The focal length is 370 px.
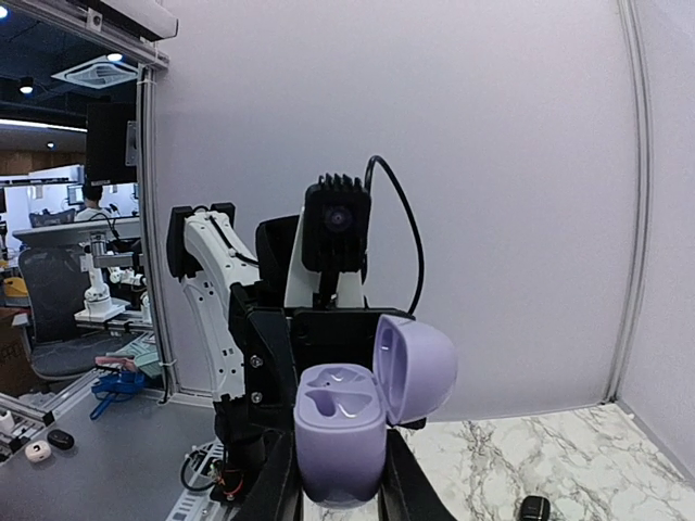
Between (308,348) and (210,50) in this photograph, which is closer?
(308,348)

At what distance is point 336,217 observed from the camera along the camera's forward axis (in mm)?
202

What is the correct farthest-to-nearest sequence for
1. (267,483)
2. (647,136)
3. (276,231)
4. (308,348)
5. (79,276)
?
(79,276), (647,136), (276,231), (308,348), (267,483)

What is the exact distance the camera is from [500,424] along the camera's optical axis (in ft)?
2.06

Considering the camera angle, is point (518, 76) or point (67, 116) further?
point (67, 116)

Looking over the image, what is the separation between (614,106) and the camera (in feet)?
1.89

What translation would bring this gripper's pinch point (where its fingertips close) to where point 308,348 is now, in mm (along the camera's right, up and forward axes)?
(-18, -1, 122)

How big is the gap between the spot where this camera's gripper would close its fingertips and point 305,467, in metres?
0.02

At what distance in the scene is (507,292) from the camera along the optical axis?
2.212ft

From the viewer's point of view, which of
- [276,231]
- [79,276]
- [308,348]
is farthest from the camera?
[79,276]

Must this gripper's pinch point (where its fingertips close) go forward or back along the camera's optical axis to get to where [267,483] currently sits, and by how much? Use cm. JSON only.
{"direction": "back", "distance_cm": 2.6}

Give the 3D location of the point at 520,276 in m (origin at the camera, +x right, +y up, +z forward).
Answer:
(0.352, -0.035, 0.666)

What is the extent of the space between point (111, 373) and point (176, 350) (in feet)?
0.75

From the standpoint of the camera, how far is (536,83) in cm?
58.7

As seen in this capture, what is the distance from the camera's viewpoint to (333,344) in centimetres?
21.6

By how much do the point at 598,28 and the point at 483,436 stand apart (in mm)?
851

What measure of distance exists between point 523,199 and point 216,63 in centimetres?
64.6

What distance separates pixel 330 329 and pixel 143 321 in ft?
3.84

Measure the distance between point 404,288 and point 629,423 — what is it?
1.834ft

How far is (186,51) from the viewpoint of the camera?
0.64 m

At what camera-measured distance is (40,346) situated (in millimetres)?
1564

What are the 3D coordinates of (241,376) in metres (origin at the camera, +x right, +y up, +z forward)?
(-0.137, -0.167, 0.501)

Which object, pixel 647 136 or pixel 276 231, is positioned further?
pixel 647 136

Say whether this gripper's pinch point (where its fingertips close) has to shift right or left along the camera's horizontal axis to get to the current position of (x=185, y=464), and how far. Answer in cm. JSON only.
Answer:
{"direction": "left", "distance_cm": 25.9}

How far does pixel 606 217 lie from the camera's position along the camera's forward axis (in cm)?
62.3

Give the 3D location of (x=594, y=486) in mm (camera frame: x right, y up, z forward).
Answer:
(405, -361, 417)

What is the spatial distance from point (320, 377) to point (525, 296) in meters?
0.70
